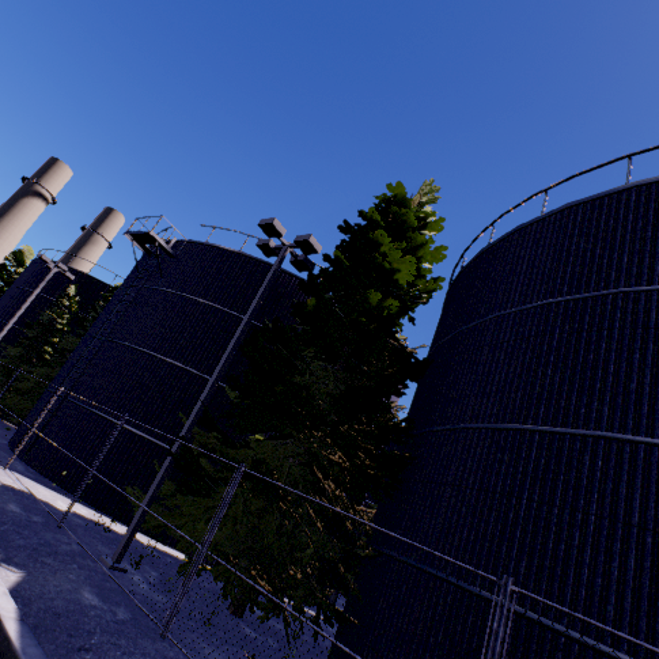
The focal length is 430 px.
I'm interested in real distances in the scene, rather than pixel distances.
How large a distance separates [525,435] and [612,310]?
306 centimetres

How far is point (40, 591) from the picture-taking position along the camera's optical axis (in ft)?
23.6

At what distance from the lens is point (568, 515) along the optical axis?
785cm

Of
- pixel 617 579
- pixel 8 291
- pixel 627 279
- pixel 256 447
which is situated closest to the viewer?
pixel 617 579

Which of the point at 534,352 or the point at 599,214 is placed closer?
the point at 534,352

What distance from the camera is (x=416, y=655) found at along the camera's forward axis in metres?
8.55

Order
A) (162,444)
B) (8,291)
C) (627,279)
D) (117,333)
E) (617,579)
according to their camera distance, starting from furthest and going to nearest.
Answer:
(8,291) → (117,333) → (162,444) → (627,279) → (617,579)

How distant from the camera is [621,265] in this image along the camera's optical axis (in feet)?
31.7

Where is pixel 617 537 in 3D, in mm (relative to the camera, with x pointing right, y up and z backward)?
(4315, -3113, -7272)

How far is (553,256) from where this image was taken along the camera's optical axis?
1114 centimetres

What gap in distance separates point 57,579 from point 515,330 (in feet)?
35.7

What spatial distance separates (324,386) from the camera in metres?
14.0

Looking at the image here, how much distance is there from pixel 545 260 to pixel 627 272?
6.69 ft

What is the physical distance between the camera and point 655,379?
26.6ft

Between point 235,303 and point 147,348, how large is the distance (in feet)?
14.3

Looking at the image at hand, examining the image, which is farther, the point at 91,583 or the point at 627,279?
the point at 627,279

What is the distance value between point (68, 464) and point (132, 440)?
8.76ft

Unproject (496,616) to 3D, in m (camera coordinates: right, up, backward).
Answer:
(1.98, -3.43, -5.72)

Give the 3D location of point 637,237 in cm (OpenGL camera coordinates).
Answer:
(648, 202, -977)

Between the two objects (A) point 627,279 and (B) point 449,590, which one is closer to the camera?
(B) point 449,590

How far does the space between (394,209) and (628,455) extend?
10.8 meters

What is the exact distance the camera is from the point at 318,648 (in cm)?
1291

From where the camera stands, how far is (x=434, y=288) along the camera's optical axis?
15.7 metres
